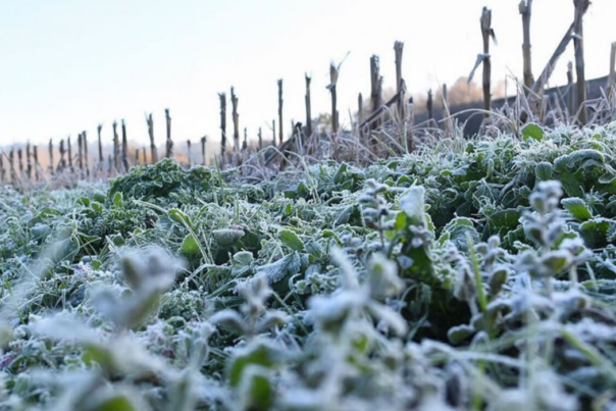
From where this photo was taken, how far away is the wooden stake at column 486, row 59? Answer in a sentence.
From the look of it, the wooden stake at column 486, row 59 is 2.17 m from the camera.
